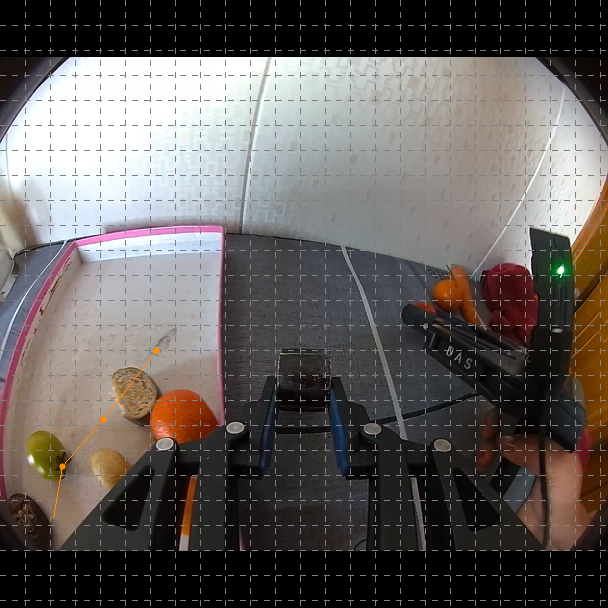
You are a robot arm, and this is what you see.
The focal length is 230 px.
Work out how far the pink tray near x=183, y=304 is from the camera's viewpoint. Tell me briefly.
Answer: Somewhere near 17.5 cm.
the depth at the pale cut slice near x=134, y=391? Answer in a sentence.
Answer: It's about 10.3 cm away.
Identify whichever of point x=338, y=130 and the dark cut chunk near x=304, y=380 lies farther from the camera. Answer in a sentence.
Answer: Point x=338, y=130 is further away.
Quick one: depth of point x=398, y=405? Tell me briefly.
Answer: Somewhere near 16.3 cm.
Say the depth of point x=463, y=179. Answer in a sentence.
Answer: That's 19.9 cm.
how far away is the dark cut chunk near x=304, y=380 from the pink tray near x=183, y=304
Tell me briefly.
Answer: Around 12.8 cm, point to point.
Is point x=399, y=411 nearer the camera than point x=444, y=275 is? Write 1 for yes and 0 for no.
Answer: 1
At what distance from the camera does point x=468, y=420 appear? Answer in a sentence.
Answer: I'd say 16.2 cm.
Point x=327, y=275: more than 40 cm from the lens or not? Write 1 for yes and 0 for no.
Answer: 0
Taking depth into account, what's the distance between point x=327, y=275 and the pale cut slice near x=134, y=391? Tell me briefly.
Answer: approx 20.1 cm
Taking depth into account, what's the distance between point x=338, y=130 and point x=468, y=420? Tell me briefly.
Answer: ~30.1 cm
